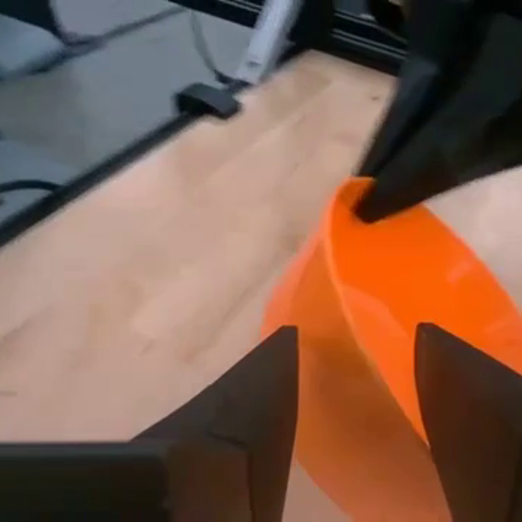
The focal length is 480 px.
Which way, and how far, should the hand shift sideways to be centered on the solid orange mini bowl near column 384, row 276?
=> right by 16 millimeters
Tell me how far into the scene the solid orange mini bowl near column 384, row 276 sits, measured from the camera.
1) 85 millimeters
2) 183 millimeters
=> 2
